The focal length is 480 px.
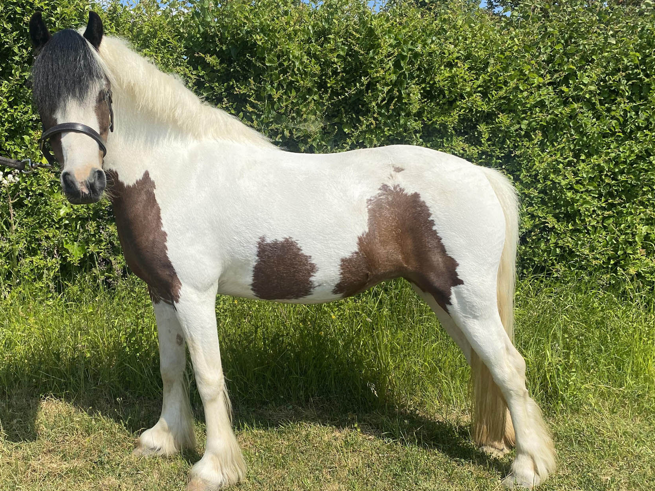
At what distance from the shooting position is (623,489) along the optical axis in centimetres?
263

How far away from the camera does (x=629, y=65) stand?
4.15 m

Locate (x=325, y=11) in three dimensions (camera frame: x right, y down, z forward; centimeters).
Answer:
(-2, -196, 402)

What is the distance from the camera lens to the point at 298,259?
2.52 m

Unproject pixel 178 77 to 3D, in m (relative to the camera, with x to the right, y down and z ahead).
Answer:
(-0.83, -0.93, 2.63)

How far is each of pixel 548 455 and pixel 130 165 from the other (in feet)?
9.08

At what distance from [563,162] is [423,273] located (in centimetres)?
236

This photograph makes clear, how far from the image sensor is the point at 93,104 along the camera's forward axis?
7.18ft

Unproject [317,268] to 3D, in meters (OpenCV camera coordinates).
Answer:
(-0.05, 0.12, 2.54)

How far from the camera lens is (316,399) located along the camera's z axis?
3621 millimetres

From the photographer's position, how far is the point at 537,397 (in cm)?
349

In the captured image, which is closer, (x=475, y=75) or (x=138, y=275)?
(x=138, y=275)

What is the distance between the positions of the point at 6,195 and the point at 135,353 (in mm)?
1969

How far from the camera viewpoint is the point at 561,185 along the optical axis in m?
4.20

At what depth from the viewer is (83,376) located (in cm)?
358

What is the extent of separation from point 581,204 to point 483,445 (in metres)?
2.31

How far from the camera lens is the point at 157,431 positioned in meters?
2.95

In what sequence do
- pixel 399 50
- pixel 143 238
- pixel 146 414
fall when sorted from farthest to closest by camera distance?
pixel 399 50 > pixel 146 414 > pixel 143 238

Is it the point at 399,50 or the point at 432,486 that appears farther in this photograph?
the point at 399,50

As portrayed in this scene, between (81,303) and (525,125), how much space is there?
13.5 ft

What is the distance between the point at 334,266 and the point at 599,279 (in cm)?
288

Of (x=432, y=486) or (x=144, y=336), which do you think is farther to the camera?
(x=144, y=336)

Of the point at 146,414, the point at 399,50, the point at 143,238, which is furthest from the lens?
the point at 399,50
